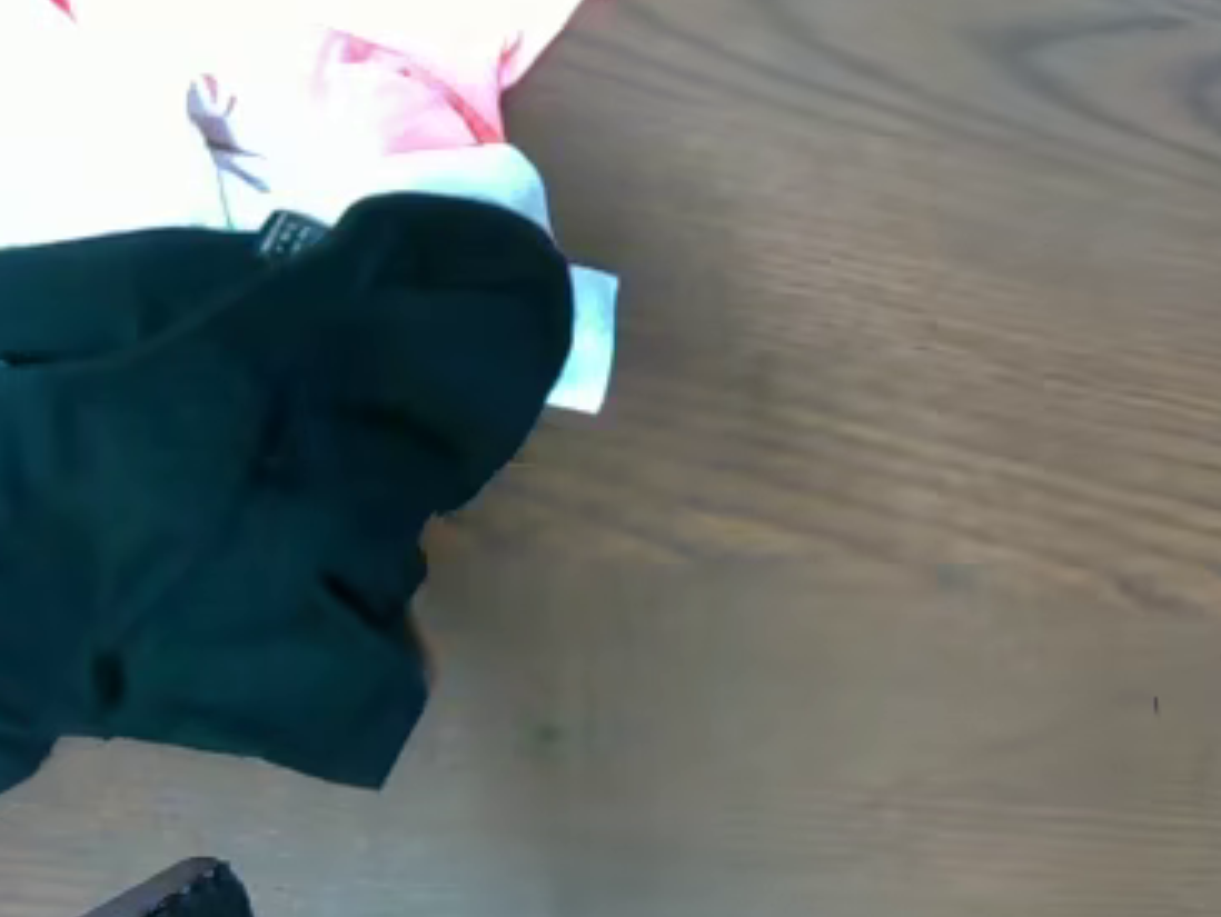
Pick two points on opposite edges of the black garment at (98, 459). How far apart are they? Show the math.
Physical span ≈ 14.4 cm
Edges: (72, 245), (132, 735)
Span in the image = sqrt((132 - 72)^2 + (735 - 245)^2) = 494 px
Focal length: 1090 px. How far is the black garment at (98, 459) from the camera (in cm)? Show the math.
Distance from the camera = focal length * physical span / span in the image = 1090 * 14.4 / 494 = 31.8 cm
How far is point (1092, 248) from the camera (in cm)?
46.1
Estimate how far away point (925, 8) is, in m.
0.477
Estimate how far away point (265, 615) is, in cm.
32.2
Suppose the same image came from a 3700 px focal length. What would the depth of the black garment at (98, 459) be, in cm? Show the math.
Distance from the camera = focal length * physical span / span in the image = 3700 * 14.4 / 494 = 107.9 cm
